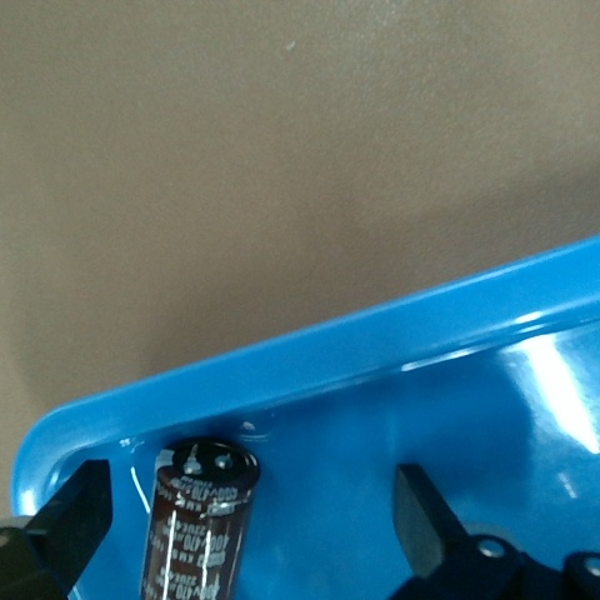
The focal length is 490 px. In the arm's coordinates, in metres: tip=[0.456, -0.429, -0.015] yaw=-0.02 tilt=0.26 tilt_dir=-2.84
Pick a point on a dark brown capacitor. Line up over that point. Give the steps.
Dark brown capacitor: pixel (199, 526)
Spot straight below the gripper: (253, 488)
Offset right in the image ~ -0.003 m
Offset up in the image ~ 0.010 m (as if seen from straight overhead; perspective puts the point's pixel below the landing spot)
Image right, in the arm's axes = (cos(yaw), sin(yaw)) = (cos(-0.02), sin(-0.02)) = (1.000, -0.020)
Image up, in the arm's axes = (-sin(yaw), cos(yaw)) = (0.020, 1.000)
Move = offset right * image right + offset up * image up = -0.003 * (1.000, -0.020) + 0.010 * (0.020, 1.000) = (-0.003, 0.010) m
Target = tip + move = (0.456, -0.429) + (-0.003, 0.010) = (0.453, -0.419) m
Distance to move = sqrt((-0.003)**2 + 0.010**2) = 0.010 m
Lined up before the move (within 0.02 m)? 0.010 < 0.02, so yes
